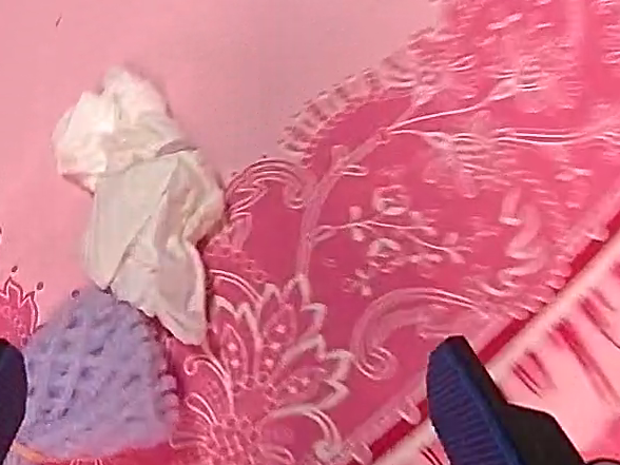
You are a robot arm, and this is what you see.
Q: Is the breadth of the tissue at pixel (141, 185) smaller than 1.2 in?
A: No.
Q: Report the depth value at the tissue at pixel (141, 185). Measure in inches. Number only.
A: 10.5
